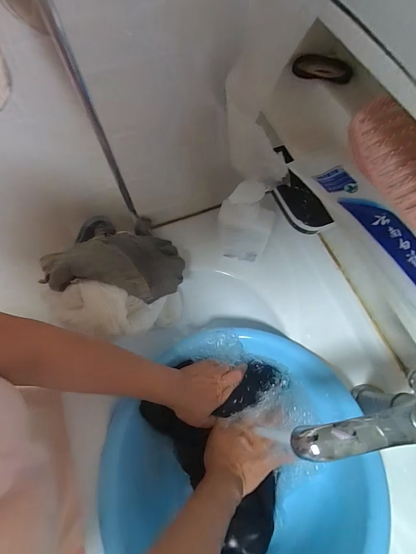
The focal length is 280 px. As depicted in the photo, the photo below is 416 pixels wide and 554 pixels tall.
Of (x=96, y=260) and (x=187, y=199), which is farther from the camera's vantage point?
(x=187, y=199)

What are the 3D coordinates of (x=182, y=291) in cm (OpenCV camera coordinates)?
(-4.8, 2.7, 51.4)

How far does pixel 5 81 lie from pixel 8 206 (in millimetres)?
286

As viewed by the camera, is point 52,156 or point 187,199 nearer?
point 52,156

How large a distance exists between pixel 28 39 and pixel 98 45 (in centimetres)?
8.6

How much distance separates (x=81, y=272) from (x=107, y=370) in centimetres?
14.9

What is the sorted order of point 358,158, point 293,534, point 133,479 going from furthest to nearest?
point 133,479
point 293,534
point 358,158

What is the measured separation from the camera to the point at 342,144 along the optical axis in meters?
0.271

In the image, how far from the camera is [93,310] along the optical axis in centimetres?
40.0

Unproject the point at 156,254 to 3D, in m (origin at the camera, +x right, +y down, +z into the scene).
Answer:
(-0.084, -0.037, 0.453)

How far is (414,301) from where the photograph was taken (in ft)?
0.623

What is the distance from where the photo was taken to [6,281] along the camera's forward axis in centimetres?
57.4

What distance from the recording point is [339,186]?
0.814ft

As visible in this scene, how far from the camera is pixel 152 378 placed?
1.243ft

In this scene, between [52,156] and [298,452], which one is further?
[52,156]

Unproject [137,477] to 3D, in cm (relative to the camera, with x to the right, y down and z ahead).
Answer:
(-10.8, 30.6, 42.2)

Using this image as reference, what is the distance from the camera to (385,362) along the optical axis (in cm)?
40.4

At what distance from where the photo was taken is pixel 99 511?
393 millimetres

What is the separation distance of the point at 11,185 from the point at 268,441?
55.8 cm

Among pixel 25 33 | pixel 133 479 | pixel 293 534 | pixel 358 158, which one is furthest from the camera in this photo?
pixel 133 479

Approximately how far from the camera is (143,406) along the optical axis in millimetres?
439

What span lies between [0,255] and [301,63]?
585mm

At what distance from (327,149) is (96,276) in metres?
0.329
